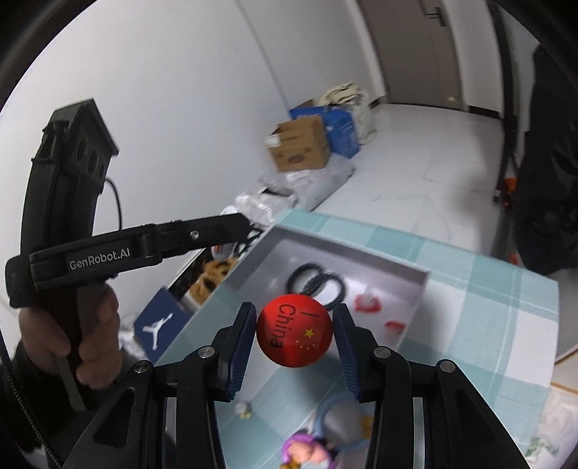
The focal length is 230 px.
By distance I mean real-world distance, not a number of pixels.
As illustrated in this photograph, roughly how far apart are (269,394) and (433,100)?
249.5cm

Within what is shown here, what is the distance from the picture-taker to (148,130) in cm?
70.1

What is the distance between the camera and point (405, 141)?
125.7cm

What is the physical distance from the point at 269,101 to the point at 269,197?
0.554m

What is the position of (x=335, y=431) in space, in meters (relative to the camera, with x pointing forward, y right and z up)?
(0.135, 0.039, -0.169)

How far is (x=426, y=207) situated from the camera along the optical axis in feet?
2.686

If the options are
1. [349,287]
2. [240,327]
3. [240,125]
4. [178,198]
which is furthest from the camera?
[240,125]

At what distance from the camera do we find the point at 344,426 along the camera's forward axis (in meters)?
0.136

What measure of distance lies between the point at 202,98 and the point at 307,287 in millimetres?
967

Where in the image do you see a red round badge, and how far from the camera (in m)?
(294, 331), 0.101 m

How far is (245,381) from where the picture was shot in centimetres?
19.9

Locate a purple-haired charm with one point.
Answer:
[308, 449]

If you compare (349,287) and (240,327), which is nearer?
(240,327)

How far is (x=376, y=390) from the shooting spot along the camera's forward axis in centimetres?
5.7

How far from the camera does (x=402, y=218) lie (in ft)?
2.714

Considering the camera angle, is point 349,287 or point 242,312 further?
point 349,287

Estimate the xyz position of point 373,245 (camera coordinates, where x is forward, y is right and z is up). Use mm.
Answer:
(272, 107, -13)

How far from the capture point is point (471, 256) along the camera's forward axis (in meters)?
0.201

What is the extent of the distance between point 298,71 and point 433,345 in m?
1.501
